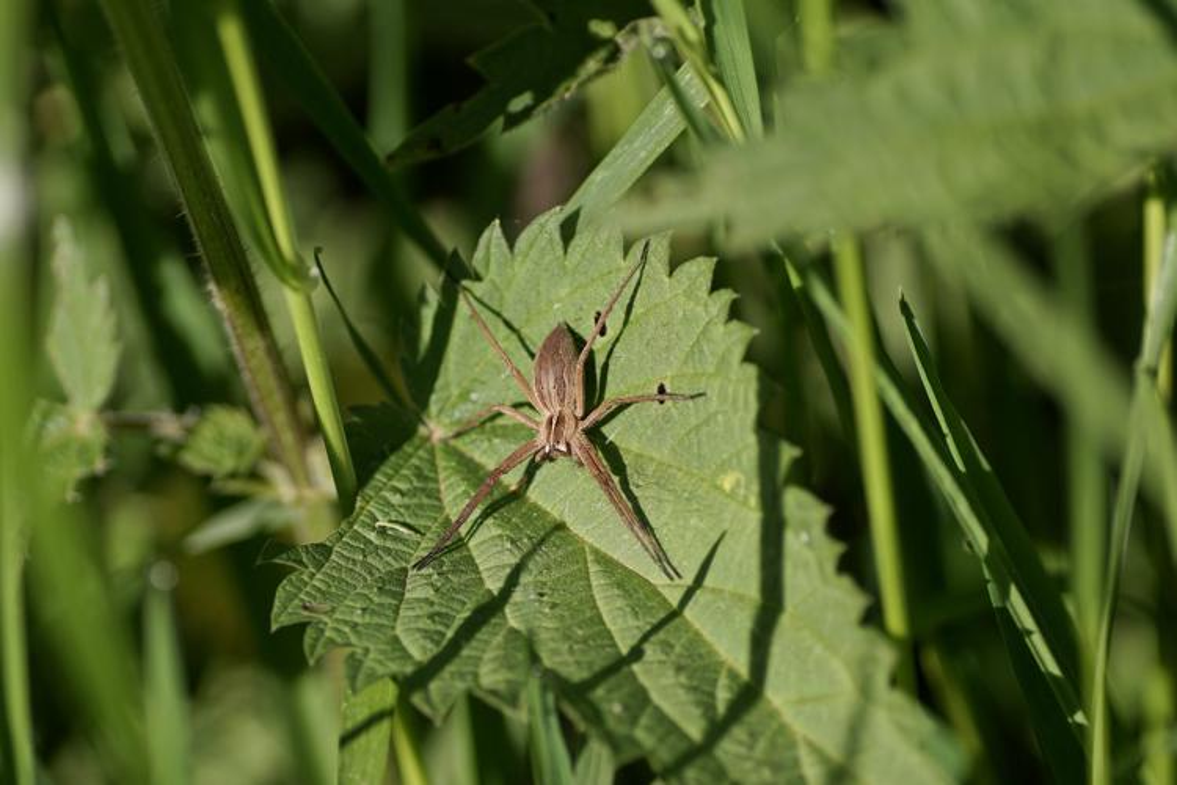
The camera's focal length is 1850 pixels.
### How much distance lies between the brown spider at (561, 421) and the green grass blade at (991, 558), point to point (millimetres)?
44 mm

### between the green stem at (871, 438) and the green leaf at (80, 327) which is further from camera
The green leaf

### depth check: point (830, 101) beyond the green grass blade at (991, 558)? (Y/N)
N

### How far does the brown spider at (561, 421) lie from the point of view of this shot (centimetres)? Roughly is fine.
19 cm

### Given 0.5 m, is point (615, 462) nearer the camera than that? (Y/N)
Y

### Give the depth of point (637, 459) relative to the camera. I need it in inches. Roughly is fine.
7 in

